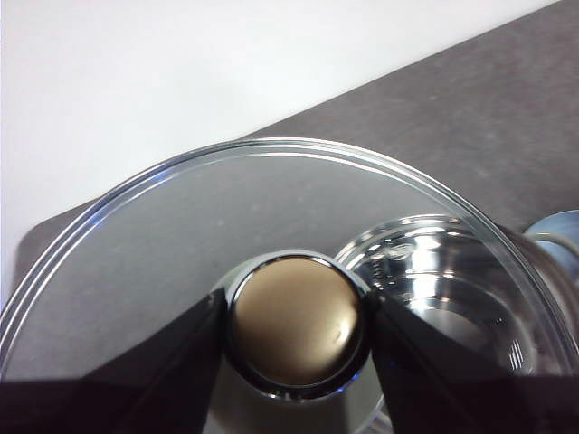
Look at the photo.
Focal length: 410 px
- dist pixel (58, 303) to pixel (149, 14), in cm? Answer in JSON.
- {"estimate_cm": 58.2}
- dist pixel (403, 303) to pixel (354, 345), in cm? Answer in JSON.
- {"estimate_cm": 11.2}
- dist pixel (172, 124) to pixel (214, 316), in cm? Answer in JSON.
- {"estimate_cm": 72.8}
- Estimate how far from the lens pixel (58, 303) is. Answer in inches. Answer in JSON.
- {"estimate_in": 7.3}
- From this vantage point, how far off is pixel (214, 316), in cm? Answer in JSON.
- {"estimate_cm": 10.9}
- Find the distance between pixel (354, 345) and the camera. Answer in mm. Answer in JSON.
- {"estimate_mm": 108}
